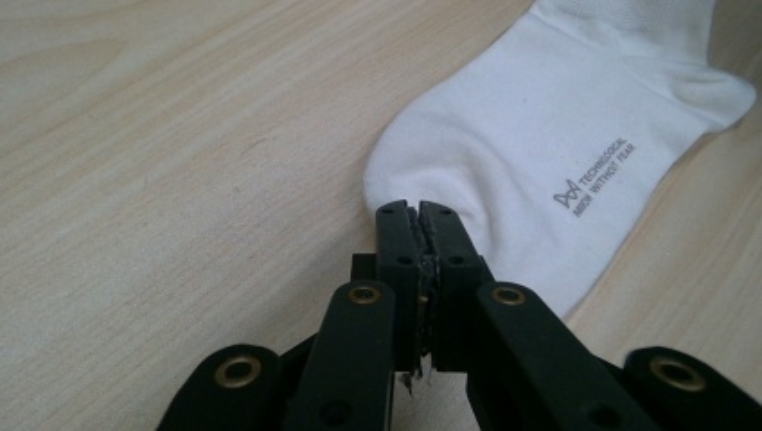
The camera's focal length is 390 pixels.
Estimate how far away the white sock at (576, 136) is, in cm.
14.4
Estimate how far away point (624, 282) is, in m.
0.126
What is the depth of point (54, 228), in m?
0.104
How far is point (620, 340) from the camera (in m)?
0.118
